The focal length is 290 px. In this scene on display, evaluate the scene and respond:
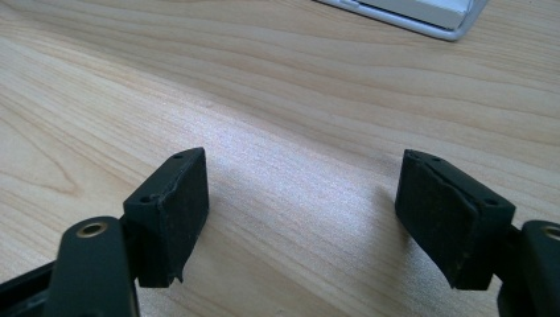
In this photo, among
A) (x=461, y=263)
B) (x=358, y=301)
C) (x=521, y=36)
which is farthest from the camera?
(x=521, y=36)

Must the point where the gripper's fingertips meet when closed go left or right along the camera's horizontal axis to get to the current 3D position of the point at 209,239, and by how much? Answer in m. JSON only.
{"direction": "left", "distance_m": 0.033}

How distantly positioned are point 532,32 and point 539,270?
16.1cm

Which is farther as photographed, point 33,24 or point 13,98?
point 33,24

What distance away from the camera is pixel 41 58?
141 millimetres

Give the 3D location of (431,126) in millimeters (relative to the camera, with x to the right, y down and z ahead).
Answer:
(65, -14, 123)

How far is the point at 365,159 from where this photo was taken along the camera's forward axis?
115 millimetres

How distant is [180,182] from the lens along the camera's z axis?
0.073 metres

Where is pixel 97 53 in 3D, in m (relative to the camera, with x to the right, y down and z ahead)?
(-0.092, -0.053, 0.143)

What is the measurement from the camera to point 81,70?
0.137m

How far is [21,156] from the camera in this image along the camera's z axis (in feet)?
0.378

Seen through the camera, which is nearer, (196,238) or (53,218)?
(196,238)

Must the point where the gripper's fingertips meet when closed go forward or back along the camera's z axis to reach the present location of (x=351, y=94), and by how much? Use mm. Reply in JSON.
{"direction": "forward", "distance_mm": 18}

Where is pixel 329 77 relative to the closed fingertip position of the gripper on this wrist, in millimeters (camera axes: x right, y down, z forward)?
(15, -45, 23)

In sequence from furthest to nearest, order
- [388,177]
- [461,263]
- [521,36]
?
1. [521,36]
2. [388,177]
3. [461,263]

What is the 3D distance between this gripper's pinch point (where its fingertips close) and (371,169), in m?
0.028

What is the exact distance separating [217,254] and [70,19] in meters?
0.154

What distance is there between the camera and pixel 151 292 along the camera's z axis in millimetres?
89

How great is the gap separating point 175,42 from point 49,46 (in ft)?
0.208

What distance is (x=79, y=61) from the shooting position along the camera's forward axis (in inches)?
5.53

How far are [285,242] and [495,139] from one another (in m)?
0.098

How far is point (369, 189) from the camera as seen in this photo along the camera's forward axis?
0.109 metres

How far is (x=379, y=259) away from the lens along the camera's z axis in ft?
0.317

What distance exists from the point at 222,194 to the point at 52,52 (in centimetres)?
12.0

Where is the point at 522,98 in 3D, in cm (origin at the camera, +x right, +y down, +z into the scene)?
(11.1, -2.7, 13.1)

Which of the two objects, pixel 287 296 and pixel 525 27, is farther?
pixel 525 27

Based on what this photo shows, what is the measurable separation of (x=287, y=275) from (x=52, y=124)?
0.117 meters
